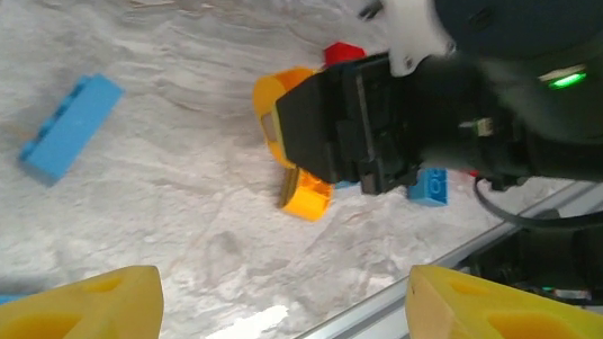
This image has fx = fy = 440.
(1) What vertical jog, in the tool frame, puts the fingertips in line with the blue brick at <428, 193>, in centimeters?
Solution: The gripper should go 16.3cm down.
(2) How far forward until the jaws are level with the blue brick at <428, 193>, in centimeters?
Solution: 27.4cm more.
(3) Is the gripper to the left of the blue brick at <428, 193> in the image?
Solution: yep
